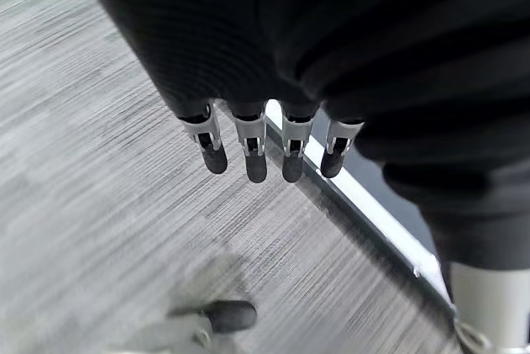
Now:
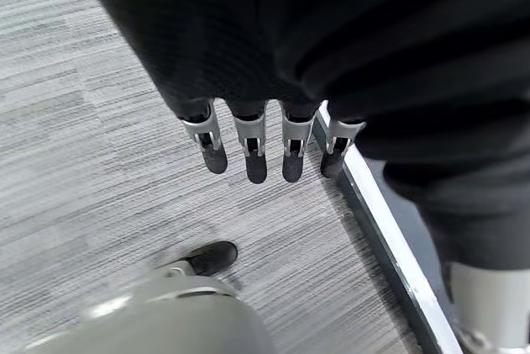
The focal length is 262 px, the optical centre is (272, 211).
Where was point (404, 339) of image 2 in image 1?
[422, 314]
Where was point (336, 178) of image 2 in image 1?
[310, 177]
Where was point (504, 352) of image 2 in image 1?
on the gripper
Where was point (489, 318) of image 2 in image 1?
on the gripper
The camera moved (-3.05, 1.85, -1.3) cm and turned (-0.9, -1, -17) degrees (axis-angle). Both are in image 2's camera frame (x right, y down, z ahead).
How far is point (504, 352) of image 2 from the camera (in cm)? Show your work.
Same point in image 1: it moves with the camera, so can't triangulate
Depth ≈ 7.7 cm
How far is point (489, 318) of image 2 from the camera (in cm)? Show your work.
Same point in image 1: it moves with the camera, so can't triangulate
Depth ≈ 7.5 cm
